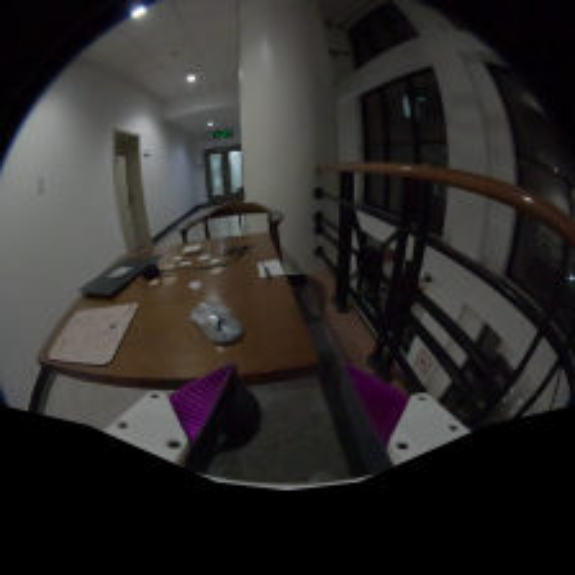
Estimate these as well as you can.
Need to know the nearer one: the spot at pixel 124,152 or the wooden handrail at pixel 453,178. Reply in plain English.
Between the spot at pixel 124,152 and the wooden handrail at pixel 453,178, the one more in the foreground is the wooden handrail at pixel 453,178.

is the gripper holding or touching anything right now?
No, the jaws are open and empty.

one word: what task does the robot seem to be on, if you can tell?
Unclear

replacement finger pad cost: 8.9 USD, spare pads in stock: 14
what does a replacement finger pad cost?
A replacement finger pad costs 8.9 USD.

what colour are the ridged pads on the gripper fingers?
Bright purple

